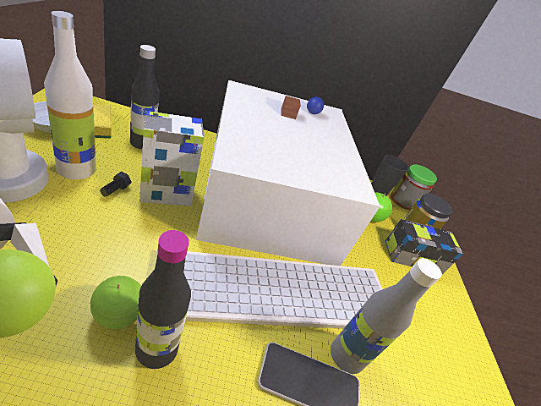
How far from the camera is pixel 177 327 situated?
0.412 meters

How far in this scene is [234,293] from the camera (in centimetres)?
57.5

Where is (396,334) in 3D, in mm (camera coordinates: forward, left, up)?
(470, -168, -176)

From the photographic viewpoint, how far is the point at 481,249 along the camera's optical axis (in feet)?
7.401

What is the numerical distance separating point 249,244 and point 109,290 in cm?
27.9

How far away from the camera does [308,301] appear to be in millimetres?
605

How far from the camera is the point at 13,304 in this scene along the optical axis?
0.736ft

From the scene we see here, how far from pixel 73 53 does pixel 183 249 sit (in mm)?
436

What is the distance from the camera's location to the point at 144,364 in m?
0.458

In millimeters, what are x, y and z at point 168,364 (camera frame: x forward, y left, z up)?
(472, 143, -226)

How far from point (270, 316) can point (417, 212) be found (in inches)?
17.50

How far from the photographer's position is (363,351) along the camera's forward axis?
0.504 meters

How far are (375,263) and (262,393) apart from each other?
38.6cm

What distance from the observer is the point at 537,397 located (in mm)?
1533

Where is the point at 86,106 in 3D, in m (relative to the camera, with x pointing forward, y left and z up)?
(0.601, 0.332, 0.173)

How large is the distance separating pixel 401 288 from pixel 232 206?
29.8cm

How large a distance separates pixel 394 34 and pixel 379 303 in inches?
36.24

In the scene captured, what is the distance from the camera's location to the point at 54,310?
1.568 ft
